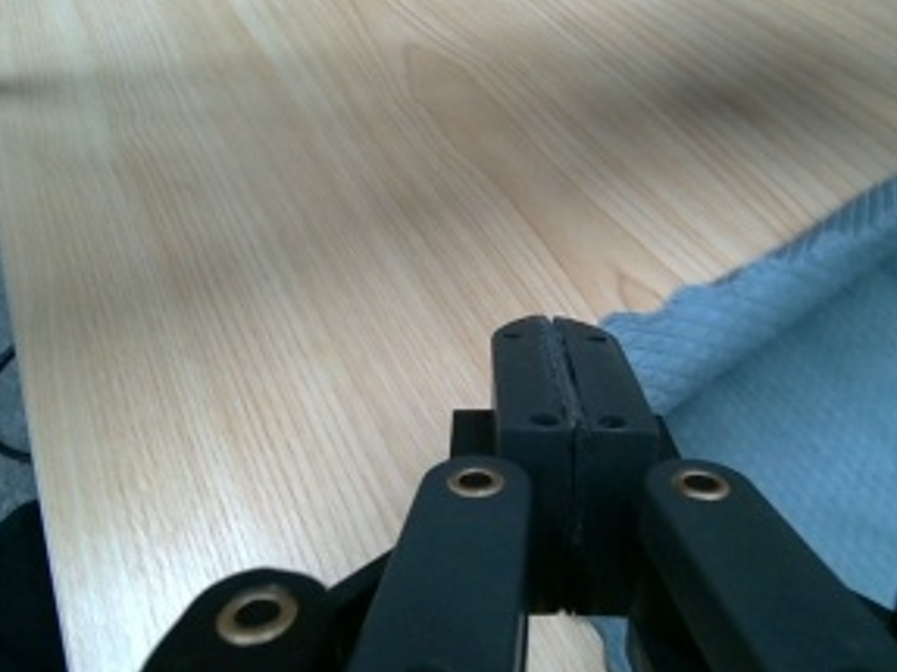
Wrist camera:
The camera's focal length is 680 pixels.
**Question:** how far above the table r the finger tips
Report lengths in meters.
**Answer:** 0.035 m

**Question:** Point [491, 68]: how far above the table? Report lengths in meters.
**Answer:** 0.000 m

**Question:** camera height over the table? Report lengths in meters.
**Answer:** 0.130 m

